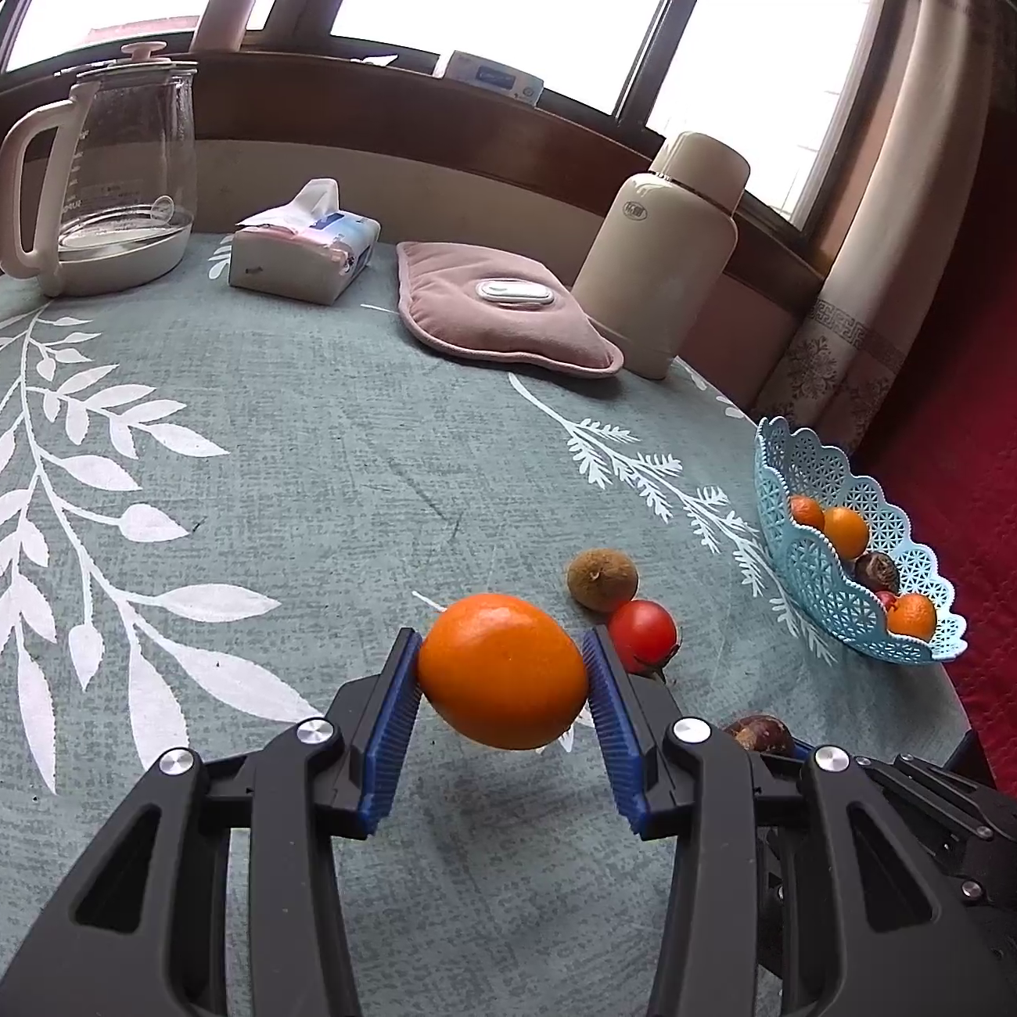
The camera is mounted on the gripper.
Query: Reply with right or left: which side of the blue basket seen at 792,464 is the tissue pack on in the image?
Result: left
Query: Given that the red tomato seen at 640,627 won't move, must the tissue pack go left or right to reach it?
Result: right
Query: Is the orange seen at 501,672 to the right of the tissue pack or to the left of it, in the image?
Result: right
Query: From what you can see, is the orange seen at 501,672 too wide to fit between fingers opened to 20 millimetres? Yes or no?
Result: yes
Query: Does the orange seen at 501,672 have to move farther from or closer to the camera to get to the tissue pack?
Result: farther
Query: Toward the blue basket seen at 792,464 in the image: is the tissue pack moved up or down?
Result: down
